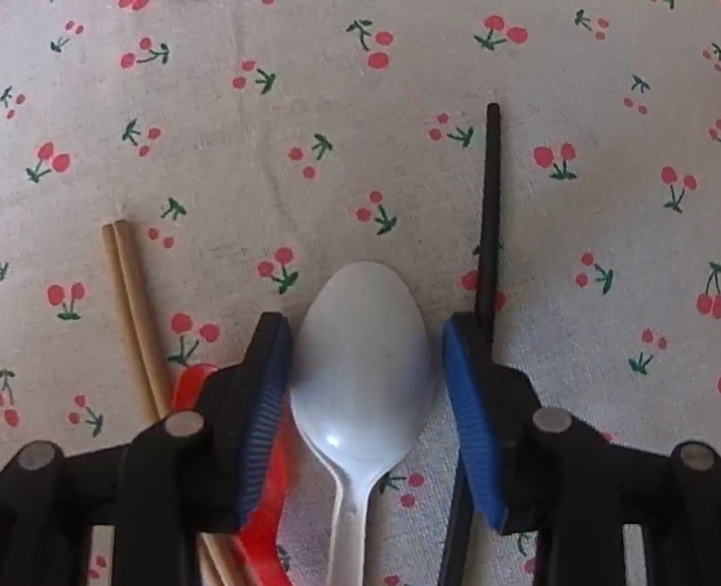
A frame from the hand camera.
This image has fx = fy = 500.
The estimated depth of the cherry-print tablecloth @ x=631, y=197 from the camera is 13.1 centimeters.
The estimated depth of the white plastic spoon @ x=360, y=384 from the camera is 11.8 centimeters.
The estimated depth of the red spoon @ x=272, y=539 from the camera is 11.9 centimeters.
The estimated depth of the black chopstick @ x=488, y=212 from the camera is 13.0 centimeters.
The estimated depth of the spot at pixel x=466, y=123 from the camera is 13.4 centimeters.
